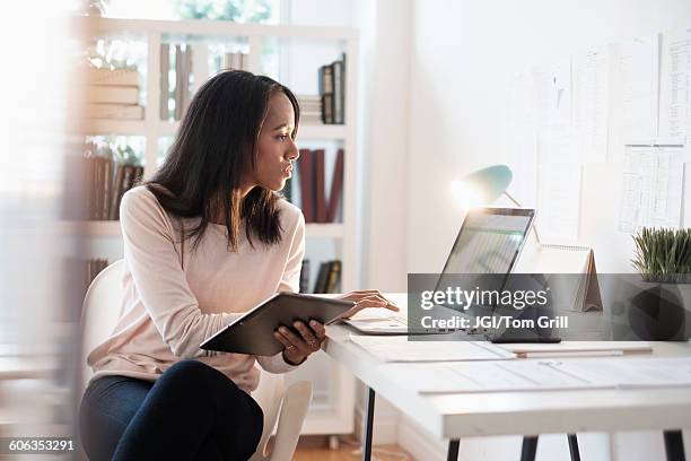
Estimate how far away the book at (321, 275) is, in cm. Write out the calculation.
Endpoints: (323, 262), (318, 293)
True size ≈ 12.1 cm
Size in the image = √((323 − 318)² + (293 − 262)²) = 31 px
Focal length ≈ 930 px
Depth = focal length × true size / size in the image = 930 × 12.1 / 31 = 363.0 cm
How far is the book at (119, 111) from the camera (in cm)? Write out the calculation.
Endpoints: (87, 111), (143, 112)
True size ≈ 20.1 cm
Size in the image = √((143 − 87)² + (112 − 111)²) = 56 px
Depth = focal length × true size / size in the image = 930 × 20.1 / 56 = 333.8 cm
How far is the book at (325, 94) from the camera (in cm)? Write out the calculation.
Endpoints: (326, 64), (326, 123)
True size ≈ 22.0 cm
Size in the image = 123 − 64 = 59 px
Depth = focal length × true size / size in the image = 930 × 22.0 / 59 = 346.8 cm
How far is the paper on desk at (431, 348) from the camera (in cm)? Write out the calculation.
Endpoints: (360, 348), (511, 353)
True size ≈ 25.6 cm
Size in the image = √((511 − 360)² + (353 − 348)²) = 151 px
Depth = focal length × true size / size in the image = 930 × 25.6 / 151 = 157.7 cm
